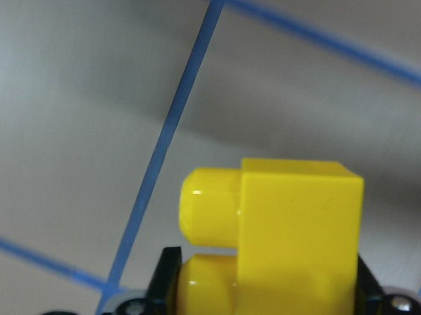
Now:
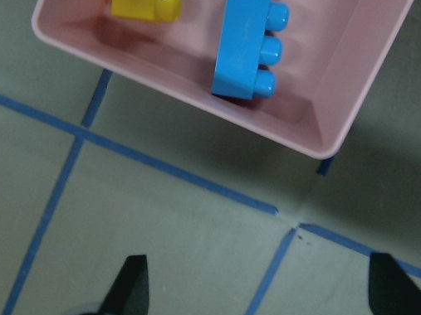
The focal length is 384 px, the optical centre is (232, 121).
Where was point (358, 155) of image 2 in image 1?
out of view
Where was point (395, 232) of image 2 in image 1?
out of view
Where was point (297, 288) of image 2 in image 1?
out of view
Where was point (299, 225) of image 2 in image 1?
out of view
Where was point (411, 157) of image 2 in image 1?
out of view
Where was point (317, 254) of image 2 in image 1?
out of view
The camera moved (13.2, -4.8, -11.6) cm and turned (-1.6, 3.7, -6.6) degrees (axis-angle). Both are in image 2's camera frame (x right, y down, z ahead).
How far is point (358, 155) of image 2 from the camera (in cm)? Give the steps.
In image 1: out of view, so can't triangulate
Estimated depth: about 41.6 cm
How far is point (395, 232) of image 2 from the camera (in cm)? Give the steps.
In image 1: out of view, so can't triangulate
Estimated depth: about 43.0 cm
